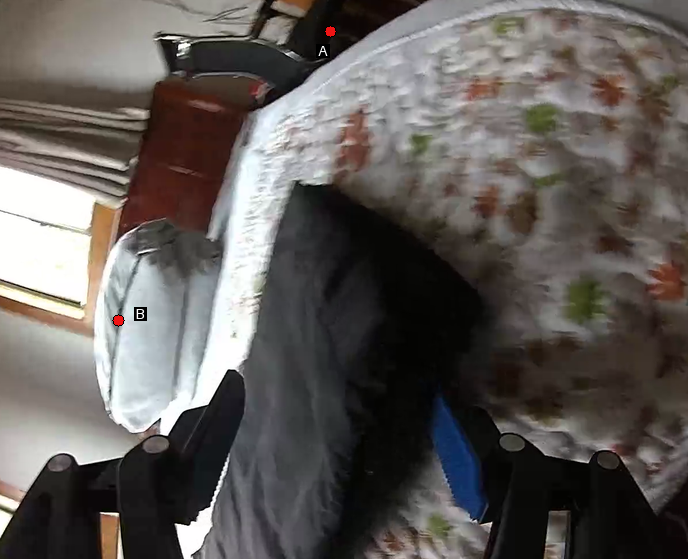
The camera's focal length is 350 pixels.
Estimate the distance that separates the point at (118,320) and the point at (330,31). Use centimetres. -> 130.4 cm.
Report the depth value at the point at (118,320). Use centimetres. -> 110.9 cm.
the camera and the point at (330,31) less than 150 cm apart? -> Yep.
